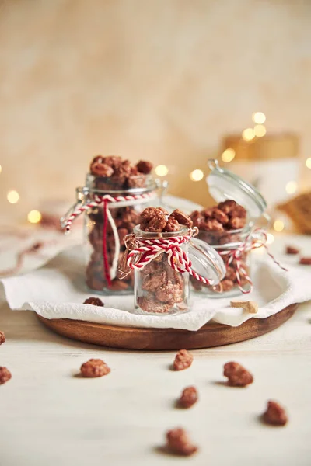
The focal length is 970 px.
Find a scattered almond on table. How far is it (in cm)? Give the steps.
Location: (179, 443)
Edges: (167, 432), (192, 453)
Size in pixels = sqrt((192 - 167)^2 + (453 - 432)^2) = 33 px
Physical size: about 2.8 cm
Distance = focal length * physical size / size in pixels = 970 * 2.8 / 33 = 82.3 cm
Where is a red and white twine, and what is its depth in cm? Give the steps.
Location: (110, 220)
Edges: (108, 285), (114, 196)
Size in pixels = sqrt((114 - 108)^2 + (285 - 196)^2) = 89 px
Physical size: about 10.5 cm
Distance = focal length * physical size / size in pixels = 970 * 10.5 / 89 = 114.4 cm
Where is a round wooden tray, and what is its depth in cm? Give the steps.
Location: (165, 335)
Edges: (49, 328), (294, 311)
Size in pixels = sqrt((294 - 49)^2 + (328 - 311)^2) = 246 px
Physical size: about 25.3 cm
Distance = focal length * physical size / size in pixels = 970 * 25.3 / 246 = 99.8 cm
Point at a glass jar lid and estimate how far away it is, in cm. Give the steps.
Location: (235, 190)
Edges: (208, 165), (264, 211)
Size in pixels = sqrt((264 - 208)^2 + (211 - 165)^2) = 72 px
Physical size: about 8.4 cm
Distance = focal length * physical size / size in pixels = 970 * 8.4 / 72 = 113.2 cm
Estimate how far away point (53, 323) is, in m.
1.039
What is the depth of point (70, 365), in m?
0.968
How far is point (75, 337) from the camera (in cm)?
102.5
